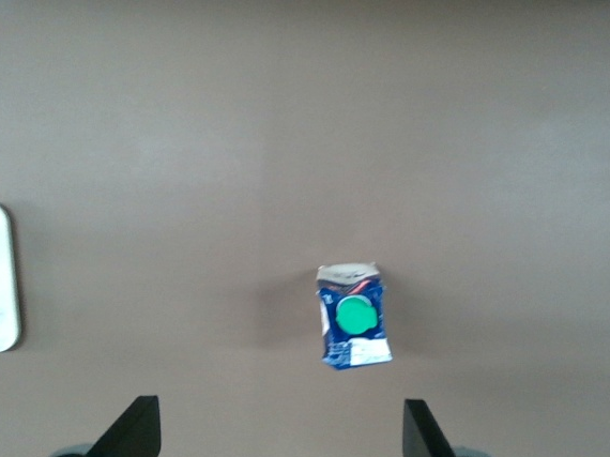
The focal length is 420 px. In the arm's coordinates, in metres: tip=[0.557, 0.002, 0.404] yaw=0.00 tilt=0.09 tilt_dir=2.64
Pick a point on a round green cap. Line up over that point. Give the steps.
Round green cap: pixel (356, 315)
Spot straight below the gripper: (325, 280)
Gap right in the image: about 0.036 m
Gap up in the image: about -0.008 m
Image right, in the arm's axes = (cos(yaw), sin(yaw)) = (cos(0.00), sin(0.00)) = (1.000, 0.000)
Image up, in the arm's axes = (-sin(yaw), cos(yaw)) = (0.000, 1.000)
Move = gap right * image right + gap up * image up = 0.036 * (1.000, 0.000) + (-0.008) * (0.000, 1.000) = (0.036, -0.008) m
New position = tip + move = (0.557, 0.002) + (0.036, -0.008) = (0.593, -0.006) m
Length of the move = sqrt(0.036^2 + (-0.008)^2) = 0.037 m
Lined up already (within 0.02 m)? 0.037 >= 0.02, so no
